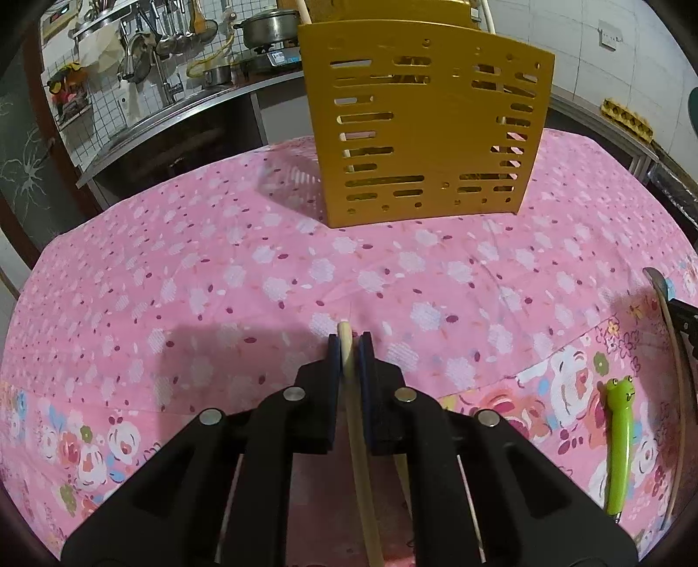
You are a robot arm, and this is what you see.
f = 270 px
Could you estimate how far the spot at <244, 81> is from the camera in centimeters? Leave out the unit.
72.0
What's the camera depth reading for the spot at <337, 479> in centimeters? Leave out the unit.
8.7
The spot at <369, 459> is it farther from camera than the spot at <309, 287>? Write 1 for yes and 0 for no.
0
Estimate the camera's range to the spot at <234, 293>. (in centimeters) Leave out the unit.
14.8
